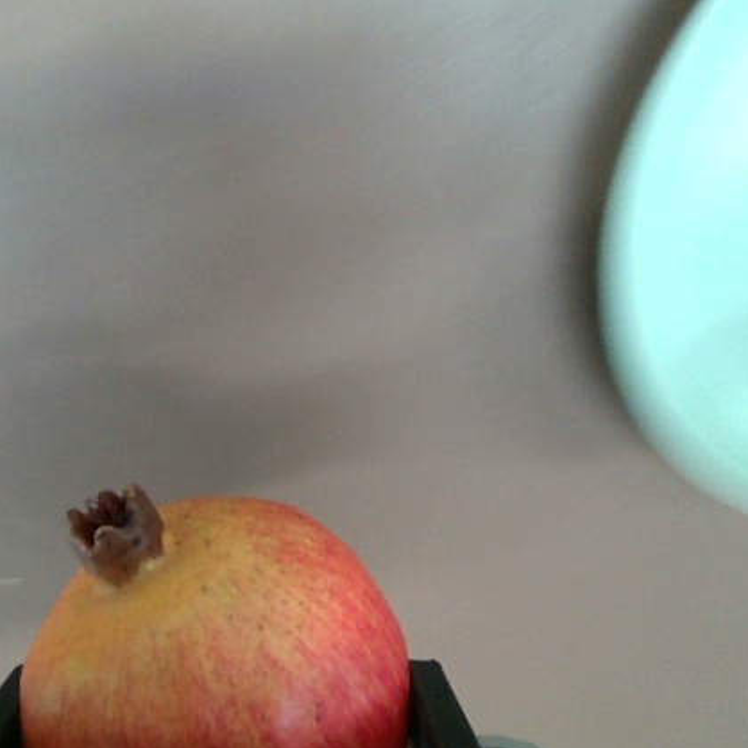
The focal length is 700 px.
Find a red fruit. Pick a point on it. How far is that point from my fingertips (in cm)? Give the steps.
Where the fingertips would meet: pixel (228, 682), depth ≈ 16.4 cm
Red fruit: pixel (217, 682), depth ≈ 11.0 cm
Ahead = object depth − fingertip depth = 11.0 − 16.4 = -5.4 cm
Right of the fingertips ≈ 0.2 cm
Down from the fingertips ≈ -2.0 cm
Straight-line distance = √(ahead² + right² + down²) = √((-5.4)² + 0.2² + (-2.0)²) = 5.8 cm
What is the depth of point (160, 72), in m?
0.216
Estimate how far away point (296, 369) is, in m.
0.261
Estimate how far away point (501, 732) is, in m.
0.348
